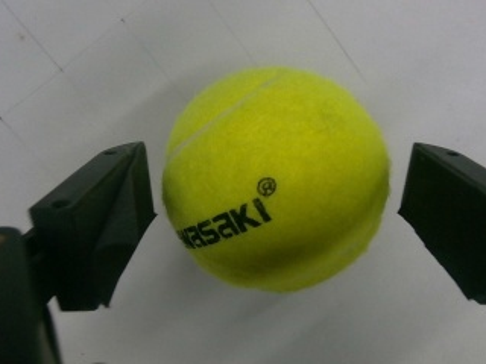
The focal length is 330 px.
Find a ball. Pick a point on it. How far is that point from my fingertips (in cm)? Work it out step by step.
Where the fingertips would meet: at (277, 167), depth ≈ 10.8 cm
Ball: at (275, 178), depth ≈ 8.4 cm
Forward = object depth − fingertip depth = 8.4 − 10.8 = -2.4 cm
Right of the fingertips ≈ -0.1 cm
Down from the fingertips ≈ 0.4 cm
Straight-line distance = √(forward² + right² + down²) = √((-2.4)² + (-0.1)² + 0.4²) = 2.4 cm
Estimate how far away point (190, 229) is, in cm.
9.2
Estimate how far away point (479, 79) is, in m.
0.135
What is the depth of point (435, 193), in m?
0.089
